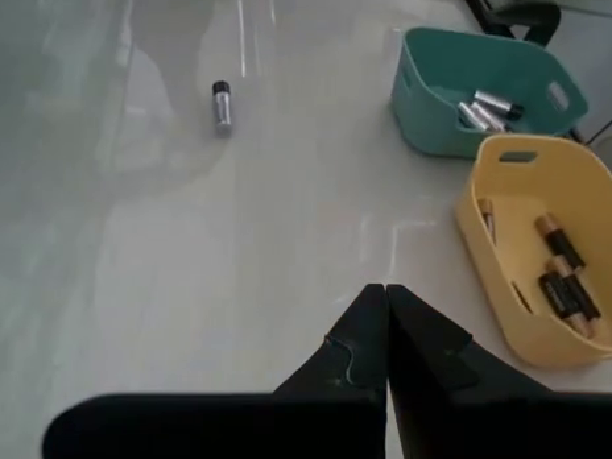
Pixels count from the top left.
Depth-wise, which is further back, the spot at pixel column 565, row 33 or the spot at pixel column 259, row 74?

the spot at pixel column 565, row 33

Estimate how far from the lens the green tray at pixel column 493, row 71 is. [cm]

38.8 centimetres

dist the spot at pixel column 82, row 32 to the green tray at pixel column 493, row 71? [cm]

36.2 centimetres

What depth would a depth sensor at the camera report for the spot at pixel column 226, row 263? [cm]

26.5 centimetres

Give the 3D distance separating the spot at pixel column 219, row 104 and the spot at pixel column 259, row 74. [cm]

6.6 centimetres

Estimate depth: the spot at pixel column 219, row 104. [cm]

32.9 centimetres

From this vantage point, how far off is the spot at pixel column 528, row 339? [cm]

23.7 centimetres

Looking at this photo, is the spot at pixel column 82, row 32 farther from the camera than the spot at pixel column 389, row 263?

yes

